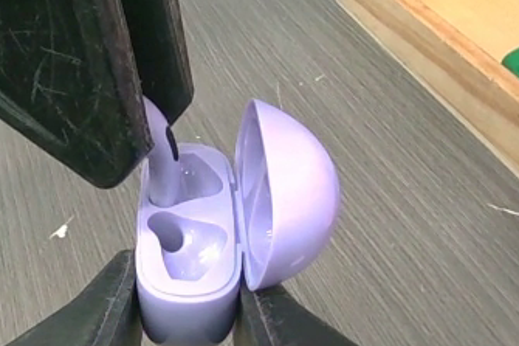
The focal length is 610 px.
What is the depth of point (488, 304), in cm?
33.9
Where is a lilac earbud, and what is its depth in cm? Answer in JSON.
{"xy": [164, 159], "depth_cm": 12.5}
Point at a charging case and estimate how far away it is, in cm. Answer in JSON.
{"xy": [257, 221], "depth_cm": 11.8}
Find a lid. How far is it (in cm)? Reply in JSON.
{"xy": [285, 169], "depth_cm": 11.1}
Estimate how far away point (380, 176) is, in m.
0.418
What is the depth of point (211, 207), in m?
0.126
